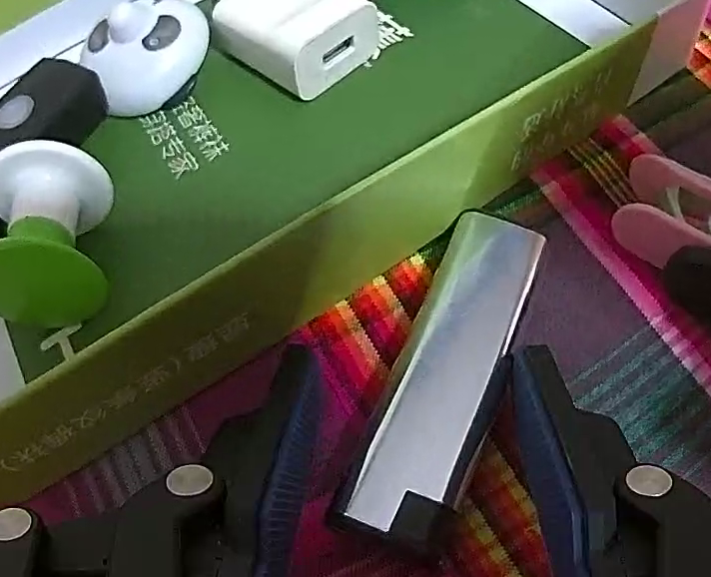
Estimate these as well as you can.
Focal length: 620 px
Which is farther out, point (x=559, y=529) or point (x=85, y=428)?
1. point (x=85, y=428) 2. point (x=559, y=529)
Answer: 1
how far away is point (x=172, y=193) from point (x=18, y=254)
1. 25 mm 2. 12 mm 3. 107 mm 4. 52 mm
Answer: 4
I want the one farther from the camera, point (x=606, y=500) or point (x=18, y=254).
1. point (x=606, y=500) 2. point (x=18, y=254)
Answer: 2
Could you check if point (x=199, y=530) is closer to the camera than 200 mm?
1. Yes 2. No
Answer: 1
In terms of depth, which comes first from the camera: point (x=172, y=193) or point (x=255, y=570)?
1. point (x=172, y=193) 2. point (x=255, y=570)
Answer: 2
In three-dimensional space, how far apart are point (x=255, y=570) and point (x=199, y=530)?
Answer: 10 mm.
